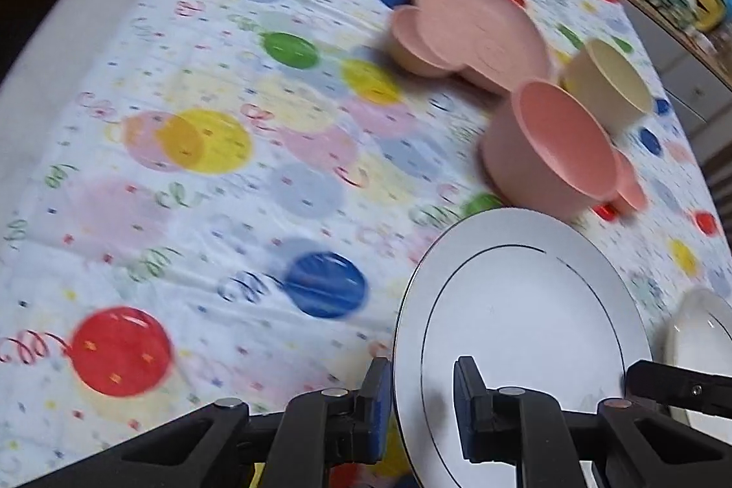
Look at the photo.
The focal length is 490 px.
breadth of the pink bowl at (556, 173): 3.7in
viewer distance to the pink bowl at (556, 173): 12.1in
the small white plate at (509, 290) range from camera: 7.6in
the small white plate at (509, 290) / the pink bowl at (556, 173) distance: 5.6in
